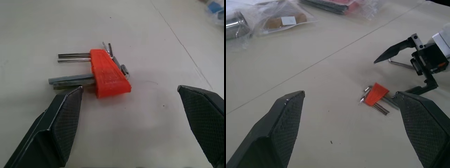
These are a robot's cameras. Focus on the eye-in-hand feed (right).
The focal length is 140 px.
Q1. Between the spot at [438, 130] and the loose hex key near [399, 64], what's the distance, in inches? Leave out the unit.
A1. 11.1

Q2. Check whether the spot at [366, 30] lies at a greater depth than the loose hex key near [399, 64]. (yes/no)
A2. Yes

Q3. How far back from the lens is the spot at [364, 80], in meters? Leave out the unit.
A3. 0.283

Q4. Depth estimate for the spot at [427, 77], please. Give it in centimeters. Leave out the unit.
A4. 23.4

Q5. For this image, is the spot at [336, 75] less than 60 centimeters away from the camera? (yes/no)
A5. Yes

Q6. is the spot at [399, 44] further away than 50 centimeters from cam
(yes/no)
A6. No

